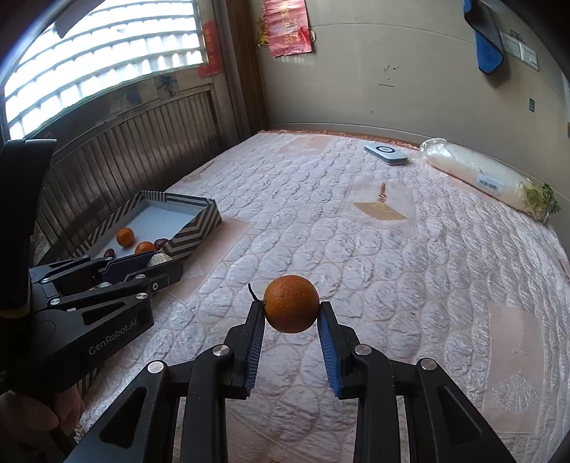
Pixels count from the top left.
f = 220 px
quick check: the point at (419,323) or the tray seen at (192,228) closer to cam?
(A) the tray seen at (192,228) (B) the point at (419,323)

(B) the point at (419,323)

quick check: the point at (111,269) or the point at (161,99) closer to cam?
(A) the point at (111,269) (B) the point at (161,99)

(A) the point at (111,269)

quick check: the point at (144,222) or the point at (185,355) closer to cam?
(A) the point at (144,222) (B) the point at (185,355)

(B) the point at (185,355)

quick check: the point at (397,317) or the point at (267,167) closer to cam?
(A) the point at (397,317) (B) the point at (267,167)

(A) the point at (397,317)

